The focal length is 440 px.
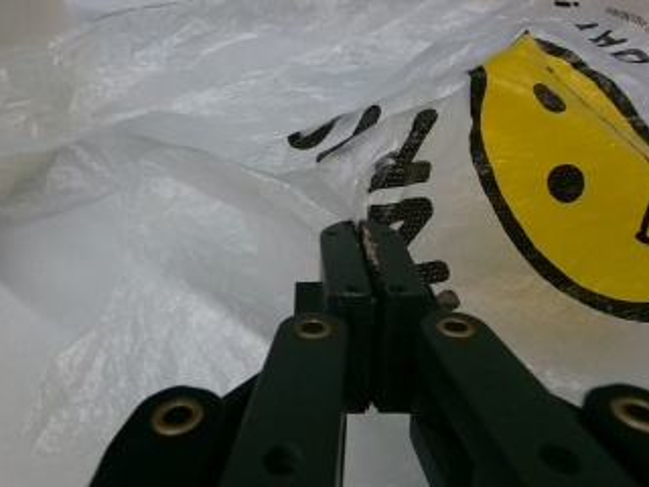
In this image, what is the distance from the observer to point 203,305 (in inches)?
7.25

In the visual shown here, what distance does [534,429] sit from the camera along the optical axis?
5.2 centimetres

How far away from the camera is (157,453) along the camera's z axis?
5.2 cm

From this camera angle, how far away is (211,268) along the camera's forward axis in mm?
192

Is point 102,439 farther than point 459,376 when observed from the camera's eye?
Yes

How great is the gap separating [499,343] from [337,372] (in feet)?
0.09

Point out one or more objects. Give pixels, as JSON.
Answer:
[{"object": "clear plastic bag", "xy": [189, 130]}]

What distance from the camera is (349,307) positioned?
8.1cm

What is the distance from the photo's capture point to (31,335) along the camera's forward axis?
0.20 m

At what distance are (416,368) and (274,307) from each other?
104 millimetres

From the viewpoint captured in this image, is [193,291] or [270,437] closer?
[270,437]

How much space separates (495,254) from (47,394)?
0.594ft

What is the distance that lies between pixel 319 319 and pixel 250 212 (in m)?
0.14

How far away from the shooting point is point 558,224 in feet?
0.54

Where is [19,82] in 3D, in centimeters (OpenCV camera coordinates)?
(-15.9, -8.4, 22.4)

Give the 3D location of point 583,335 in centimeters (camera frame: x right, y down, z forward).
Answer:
(8.0, 2.9, 13.8)

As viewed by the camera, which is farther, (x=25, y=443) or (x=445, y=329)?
(x=25, y=443)

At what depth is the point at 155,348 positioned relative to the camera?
0.18 meters
